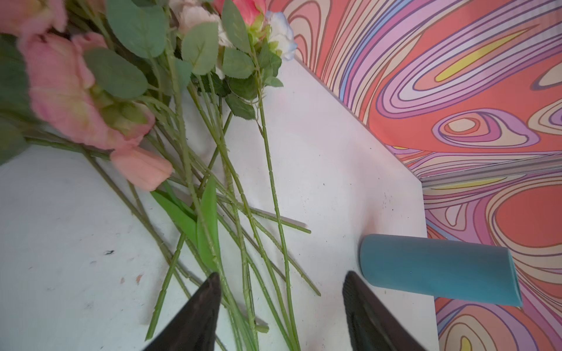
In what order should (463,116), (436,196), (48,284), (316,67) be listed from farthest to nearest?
(436,196) → (463,116) → (316,67) → (48,284)

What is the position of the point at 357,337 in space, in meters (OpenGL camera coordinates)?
(0.031, -0.064, -0.081)

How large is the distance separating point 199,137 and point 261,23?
171mm

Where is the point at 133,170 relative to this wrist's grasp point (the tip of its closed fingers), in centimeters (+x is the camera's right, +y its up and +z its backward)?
(-12.8, 5.2, -7.5)

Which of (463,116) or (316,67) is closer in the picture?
(316,67)

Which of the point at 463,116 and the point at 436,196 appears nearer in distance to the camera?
the point at 463,116

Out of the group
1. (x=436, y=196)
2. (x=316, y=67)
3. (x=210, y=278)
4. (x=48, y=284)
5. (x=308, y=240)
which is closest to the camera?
(x=210, y=278)

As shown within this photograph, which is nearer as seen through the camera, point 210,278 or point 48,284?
point 210,278

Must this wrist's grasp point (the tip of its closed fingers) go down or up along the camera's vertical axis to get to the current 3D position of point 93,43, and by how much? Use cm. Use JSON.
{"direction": "up", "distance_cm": 12.9}

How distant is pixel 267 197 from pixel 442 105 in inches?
20.46

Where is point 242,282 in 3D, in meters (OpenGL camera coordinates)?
(-0.049, -0.129, -0.246)

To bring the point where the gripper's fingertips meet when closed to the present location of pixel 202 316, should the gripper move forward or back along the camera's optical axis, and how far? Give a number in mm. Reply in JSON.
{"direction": "back", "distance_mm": 20}

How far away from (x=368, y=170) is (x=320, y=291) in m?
0.315

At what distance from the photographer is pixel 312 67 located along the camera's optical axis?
468 mm

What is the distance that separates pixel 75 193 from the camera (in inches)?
6.77

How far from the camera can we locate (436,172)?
2.443 feet

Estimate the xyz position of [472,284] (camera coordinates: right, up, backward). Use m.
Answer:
(0.276, -0.152, -0.284)

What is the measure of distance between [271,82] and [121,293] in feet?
0.997

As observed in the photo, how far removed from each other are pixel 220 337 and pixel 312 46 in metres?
0.497

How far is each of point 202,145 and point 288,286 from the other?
220mm

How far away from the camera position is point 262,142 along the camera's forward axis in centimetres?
31.5

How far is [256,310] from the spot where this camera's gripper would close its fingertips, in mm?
200

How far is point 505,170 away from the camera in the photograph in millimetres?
634

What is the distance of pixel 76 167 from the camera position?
17.5 cm

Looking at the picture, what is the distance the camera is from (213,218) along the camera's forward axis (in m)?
0.199

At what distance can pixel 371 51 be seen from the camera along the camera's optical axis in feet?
1.376

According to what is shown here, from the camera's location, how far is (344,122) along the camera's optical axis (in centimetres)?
48.9
